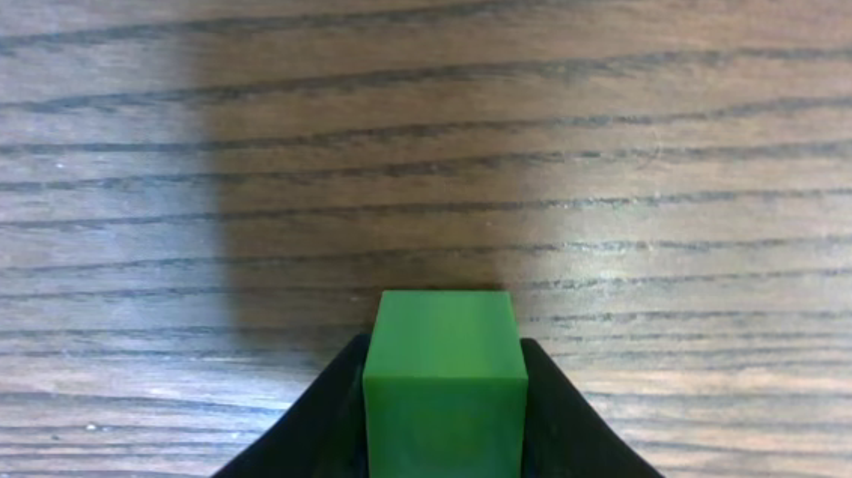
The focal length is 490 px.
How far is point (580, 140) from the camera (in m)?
0.10
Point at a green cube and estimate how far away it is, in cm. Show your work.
Pixel: (446, 375)
Edge pixels: (363, 384), (526, 384)
Apparent size = 526 - 363 = 163 px
Actual size ≈ 2.6 cm
Depth = focal length × actual size / apparent size = 490 × 2.6 / 163 = 7.8 cm
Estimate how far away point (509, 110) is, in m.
0.09
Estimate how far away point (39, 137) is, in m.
0.10
